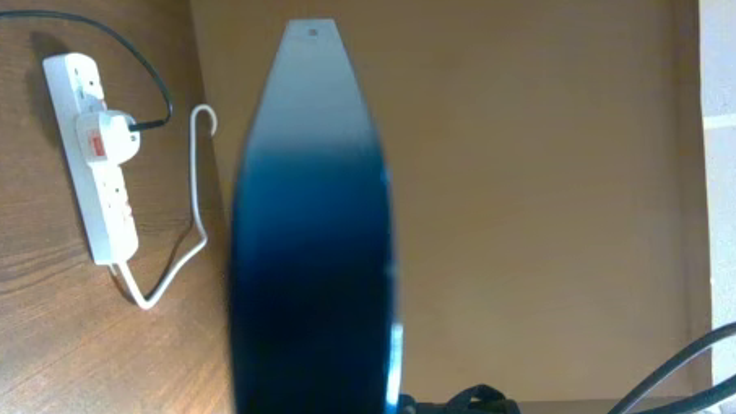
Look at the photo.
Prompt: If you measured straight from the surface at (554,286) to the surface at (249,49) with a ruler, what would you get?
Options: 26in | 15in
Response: 26in

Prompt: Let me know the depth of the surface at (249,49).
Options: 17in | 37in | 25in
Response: 37in

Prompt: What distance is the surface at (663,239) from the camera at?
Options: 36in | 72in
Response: 36in

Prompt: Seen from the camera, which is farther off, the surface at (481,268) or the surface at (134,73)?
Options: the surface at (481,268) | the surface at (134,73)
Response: the surface at (481,268)

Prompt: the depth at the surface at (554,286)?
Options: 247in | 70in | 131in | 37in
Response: 37in

